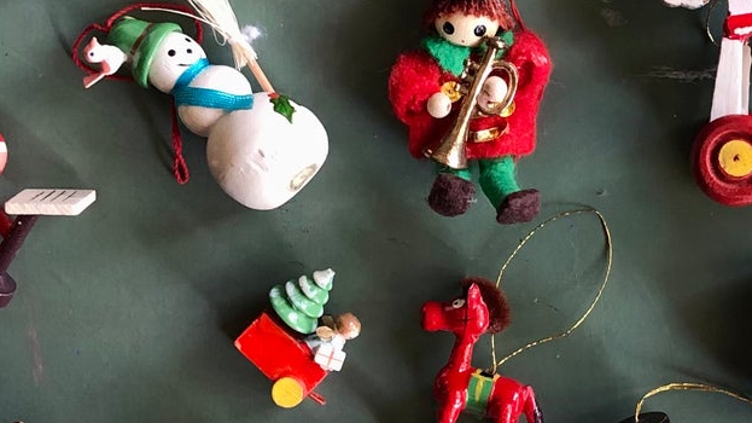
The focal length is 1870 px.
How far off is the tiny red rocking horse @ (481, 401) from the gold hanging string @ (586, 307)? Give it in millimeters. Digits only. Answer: 34
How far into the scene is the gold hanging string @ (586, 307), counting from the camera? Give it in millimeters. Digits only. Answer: 452
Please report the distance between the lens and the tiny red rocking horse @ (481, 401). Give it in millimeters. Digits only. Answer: 441
